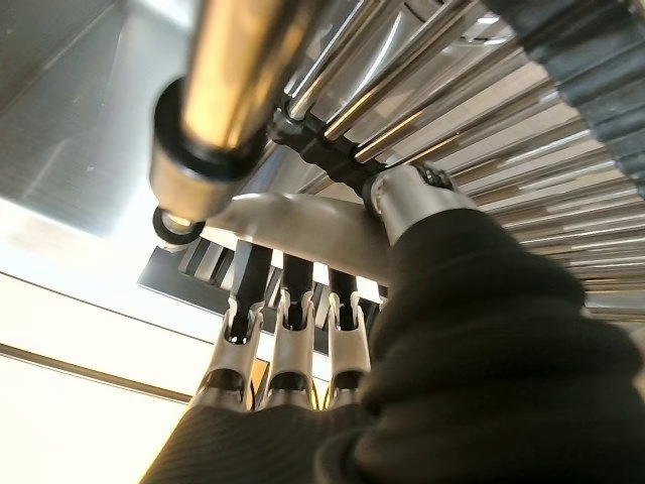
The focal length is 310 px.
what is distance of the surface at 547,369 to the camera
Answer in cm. 4 centimetres
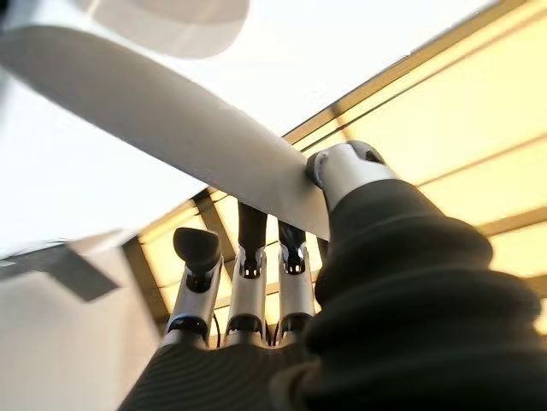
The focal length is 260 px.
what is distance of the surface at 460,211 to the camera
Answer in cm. 58 centimetres
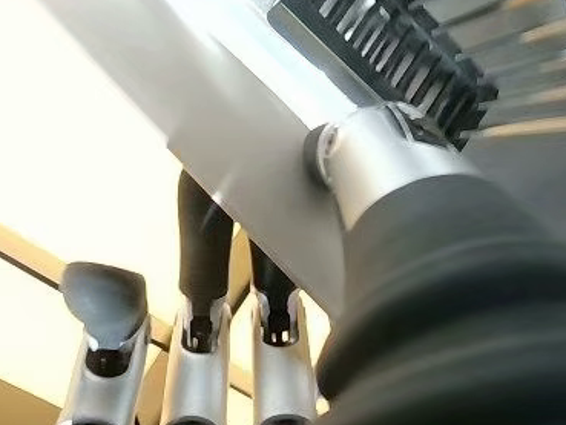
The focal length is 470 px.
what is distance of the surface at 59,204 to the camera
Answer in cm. 43 centimetres
